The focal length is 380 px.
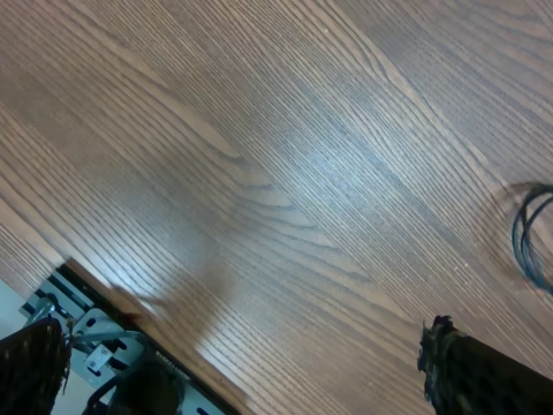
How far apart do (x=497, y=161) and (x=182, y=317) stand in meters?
0.353

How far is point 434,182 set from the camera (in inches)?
15.00

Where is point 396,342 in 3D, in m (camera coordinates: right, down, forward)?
(0.127, 0.144, 0.406)

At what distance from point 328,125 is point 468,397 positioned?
0.306 m

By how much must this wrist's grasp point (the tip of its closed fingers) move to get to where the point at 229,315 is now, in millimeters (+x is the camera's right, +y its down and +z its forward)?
(-42, 79, 294)

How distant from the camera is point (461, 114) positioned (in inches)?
14.66

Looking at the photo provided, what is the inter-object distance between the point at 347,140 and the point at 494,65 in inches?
6.09

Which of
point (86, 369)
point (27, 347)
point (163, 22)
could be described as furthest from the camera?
point (86, 369)

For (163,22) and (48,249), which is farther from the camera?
(48,249)

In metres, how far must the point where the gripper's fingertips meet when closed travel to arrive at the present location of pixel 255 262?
0.288

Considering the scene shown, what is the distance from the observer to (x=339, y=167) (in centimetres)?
37.2

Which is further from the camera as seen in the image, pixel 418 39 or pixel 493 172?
pixel 493 172

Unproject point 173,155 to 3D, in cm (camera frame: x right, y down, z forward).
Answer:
(-10.1, -5.1, 35.9)

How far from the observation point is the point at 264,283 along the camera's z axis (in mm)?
386

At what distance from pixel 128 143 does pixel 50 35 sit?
122mm

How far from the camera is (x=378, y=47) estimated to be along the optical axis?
1.171 ft

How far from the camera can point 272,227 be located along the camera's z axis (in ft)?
1.237

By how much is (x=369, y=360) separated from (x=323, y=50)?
1.052 feet

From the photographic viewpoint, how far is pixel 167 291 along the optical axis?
1.247ft

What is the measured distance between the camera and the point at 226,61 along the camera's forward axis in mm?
349

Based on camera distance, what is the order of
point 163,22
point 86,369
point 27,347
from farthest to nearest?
1. point 86,369
2. point 163,22
3. point 27,347

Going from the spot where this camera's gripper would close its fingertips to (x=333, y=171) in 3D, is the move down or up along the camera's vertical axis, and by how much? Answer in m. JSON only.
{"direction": "up", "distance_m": 0.069}

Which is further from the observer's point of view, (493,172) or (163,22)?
(493,172)

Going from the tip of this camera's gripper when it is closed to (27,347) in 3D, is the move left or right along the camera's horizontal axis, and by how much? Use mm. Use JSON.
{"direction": "left", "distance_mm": 46}

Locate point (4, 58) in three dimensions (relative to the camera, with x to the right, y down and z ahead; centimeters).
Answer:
(-25.7, -14.1, 33.2)

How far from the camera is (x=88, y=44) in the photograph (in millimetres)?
337

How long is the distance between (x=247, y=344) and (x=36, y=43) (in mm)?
362
